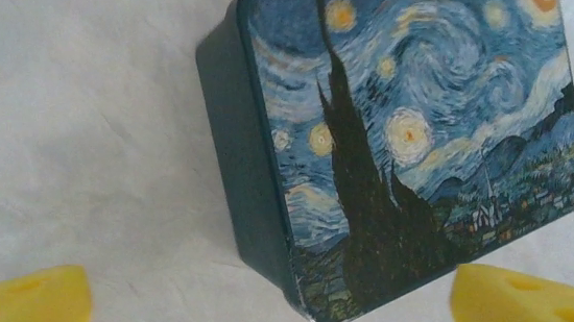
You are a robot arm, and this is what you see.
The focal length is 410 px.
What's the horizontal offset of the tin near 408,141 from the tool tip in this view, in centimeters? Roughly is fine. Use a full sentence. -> The horizontal offset in the image from the tool tip to the tin near 408,141 is 6 centimeters to the right.
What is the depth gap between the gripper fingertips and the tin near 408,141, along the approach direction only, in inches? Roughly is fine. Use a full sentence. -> To be level with the tin near 408,141, the gripper must still advance 3 inches.
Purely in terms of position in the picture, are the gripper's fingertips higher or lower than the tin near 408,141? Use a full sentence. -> In the picture, the gripper's fingertips appear lower than the tin near 408,141.
